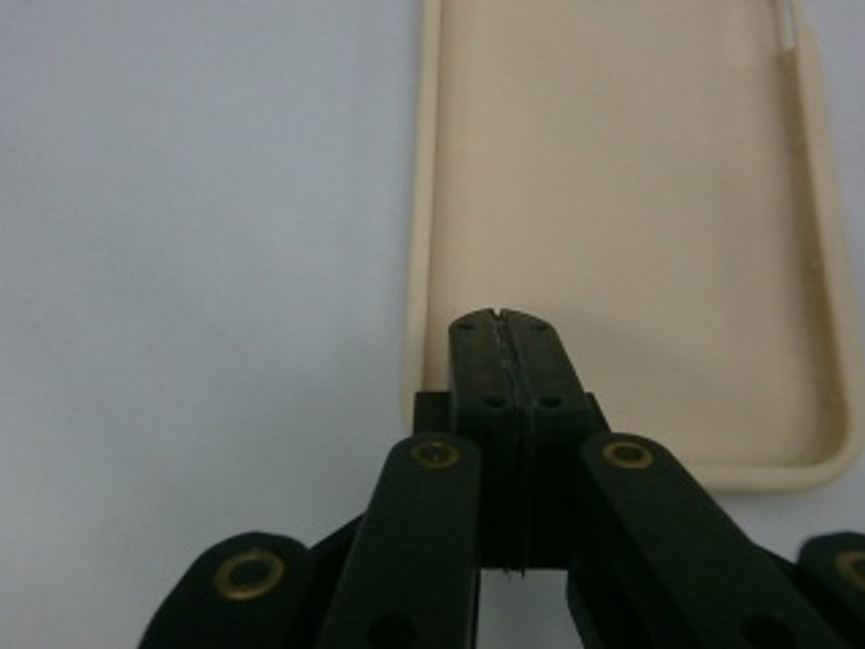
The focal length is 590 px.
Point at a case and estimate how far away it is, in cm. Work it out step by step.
Pixel: (625, 206)
Opposite edges: (412, 244), (842, 244)
Span in pixels = 842 − 412 = 430 px
Physical span ≈ 8.7 cm
Distance from the camera = focal length × physical span / span in pixels = 590 × 8.7 / 430 = 11.9 cm
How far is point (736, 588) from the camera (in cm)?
4.7
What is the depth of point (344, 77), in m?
0.135
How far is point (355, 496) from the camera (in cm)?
11.0
